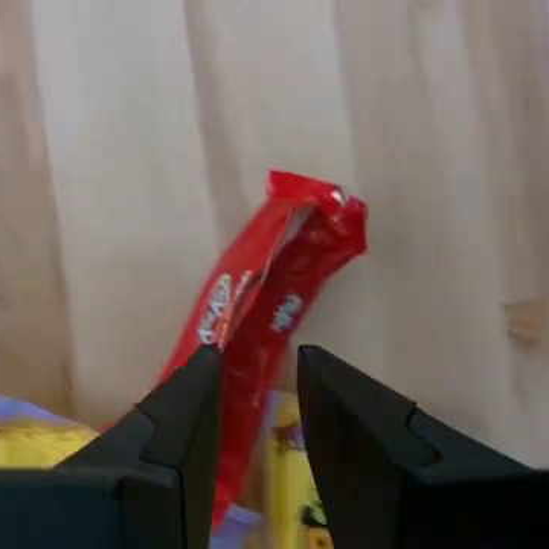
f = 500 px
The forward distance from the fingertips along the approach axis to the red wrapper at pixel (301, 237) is 0.020 m.
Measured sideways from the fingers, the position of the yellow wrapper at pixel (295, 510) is 0.010 m to the right.
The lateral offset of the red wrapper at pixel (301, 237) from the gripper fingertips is 0.010 m to the right.
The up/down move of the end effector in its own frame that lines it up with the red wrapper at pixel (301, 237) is 0.024 m up.
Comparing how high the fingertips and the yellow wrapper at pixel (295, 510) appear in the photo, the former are higher.
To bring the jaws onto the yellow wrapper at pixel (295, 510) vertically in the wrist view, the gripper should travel 0.044 m down.
